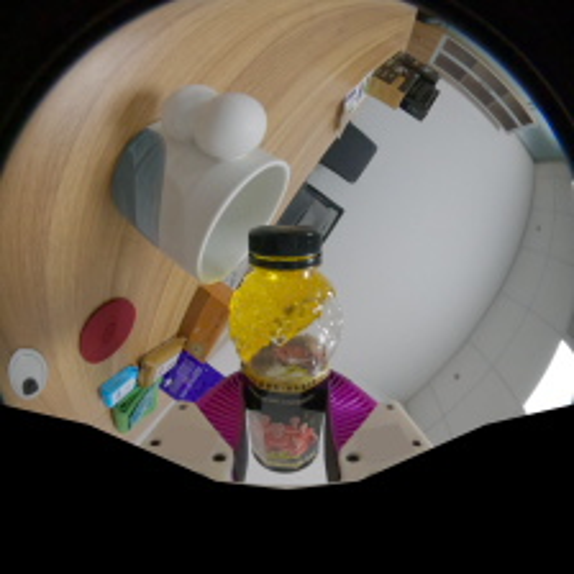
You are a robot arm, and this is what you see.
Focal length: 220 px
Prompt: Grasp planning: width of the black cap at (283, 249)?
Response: 1.8 cm

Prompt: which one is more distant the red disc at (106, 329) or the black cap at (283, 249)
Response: the red disc

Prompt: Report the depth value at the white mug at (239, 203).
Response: 16.4 cm

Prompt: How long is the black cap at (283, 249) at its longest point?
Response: 3.2 cm

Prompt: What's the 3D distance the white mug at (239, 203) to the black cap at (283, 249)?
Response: 9.2 cm

